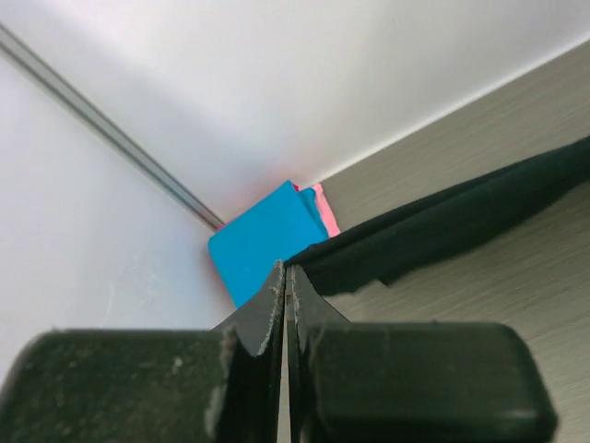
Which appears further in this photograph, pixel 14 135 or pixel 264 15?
pixel 264 15

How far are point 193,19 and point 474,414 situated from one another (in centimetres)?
65.5

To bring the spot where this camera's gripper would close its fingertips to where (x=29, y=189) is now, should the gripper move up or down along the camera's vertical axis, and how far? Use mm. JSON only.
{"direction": "up", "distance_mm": 61}

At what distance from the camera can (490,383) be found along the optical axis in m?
0.031

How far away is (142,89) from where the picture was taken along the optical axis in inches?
24.57

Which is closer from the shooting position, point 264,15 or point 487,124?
point 264,15

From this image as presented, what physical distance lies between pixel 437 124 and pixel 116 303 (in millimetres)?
704

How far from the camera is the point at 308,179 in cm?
86.2

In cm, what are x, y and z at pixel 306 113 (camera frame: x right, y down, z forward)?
(2.1, -22.2, 73.3)

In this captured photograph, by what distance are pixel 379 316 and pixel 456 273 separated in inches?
5.75

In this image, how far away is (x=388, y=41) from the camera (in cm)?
65.8

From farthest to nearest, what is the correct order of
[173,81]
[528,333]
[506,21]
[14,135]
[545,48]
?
[545,48] → [506,21] → [173,81] → [528,333] → [14,135]

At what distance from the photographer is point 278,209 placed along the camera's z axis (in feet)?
2.430

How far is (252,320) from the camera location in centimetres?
8.7

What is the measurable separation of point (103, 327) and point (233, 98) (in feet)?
1.458

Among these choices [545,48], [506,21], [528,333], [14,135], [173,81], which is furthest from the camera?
[545,48]

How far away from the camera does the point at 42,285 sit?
0.410 meters

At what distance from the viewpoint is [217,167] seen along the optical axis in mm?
782

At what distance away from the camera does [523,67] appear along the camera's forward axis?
749 millimetres

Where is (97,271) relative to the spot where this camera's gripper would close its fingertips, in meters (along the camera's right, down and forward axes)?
(-0.269, 0.048, 0.342)

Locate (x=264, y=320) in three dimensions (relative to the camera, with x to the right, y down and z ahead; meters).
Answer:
(-0.008, 0.023, 0.087)

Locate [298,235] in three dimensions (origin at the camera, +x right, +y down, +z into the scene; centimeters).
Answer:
(0.4, 2.2, 66.6)

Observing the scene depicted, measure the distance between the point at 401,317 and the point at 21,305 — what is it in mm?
520

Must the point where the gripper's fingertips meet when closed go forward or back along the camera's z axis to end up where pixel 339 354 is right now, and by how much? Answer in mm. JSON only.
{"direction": "back", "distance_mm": 116}

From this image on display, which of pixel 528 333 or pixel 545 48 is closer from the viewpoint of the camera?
pixel 528 333

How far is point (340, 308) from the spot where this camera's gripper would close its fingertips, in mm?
534

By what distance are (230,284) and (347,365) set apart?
708 millimetres
